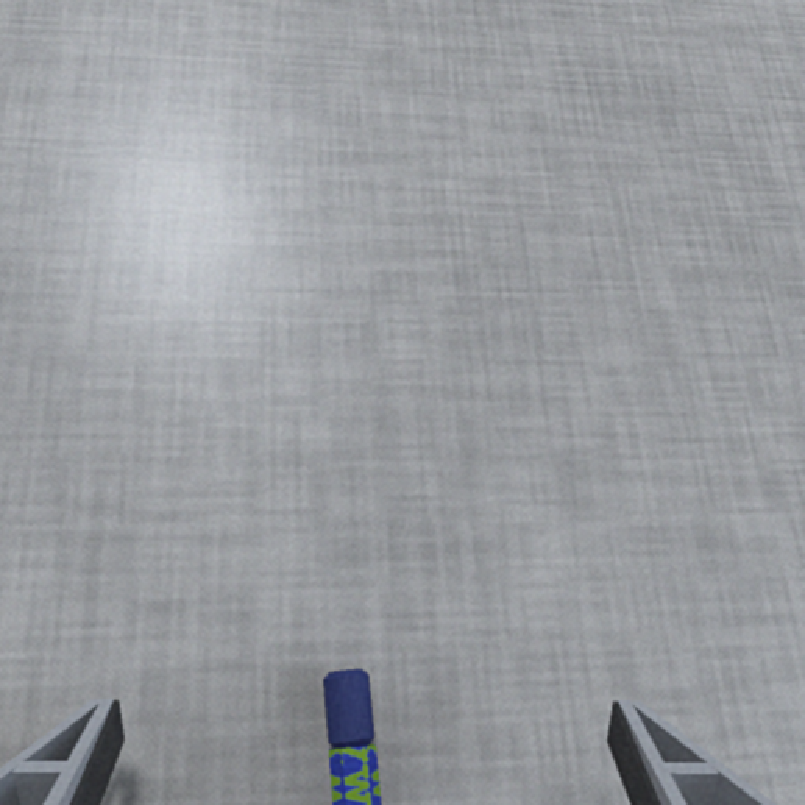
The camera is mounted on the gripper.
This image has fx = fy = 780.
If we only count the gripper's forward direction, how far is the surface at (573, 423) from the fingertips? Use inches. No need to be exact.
I'd say 2in.
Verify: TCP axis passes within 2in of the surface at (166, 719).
yep
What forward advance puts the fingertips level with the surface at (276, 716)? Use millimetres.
It's 10mm.
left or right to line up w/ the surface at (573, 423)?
From what I can see, right.
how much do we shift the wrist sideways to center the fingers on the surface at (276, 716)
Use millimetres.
Something like 14mm left.
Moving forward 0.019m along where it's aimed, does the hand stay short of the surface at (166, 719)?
nope
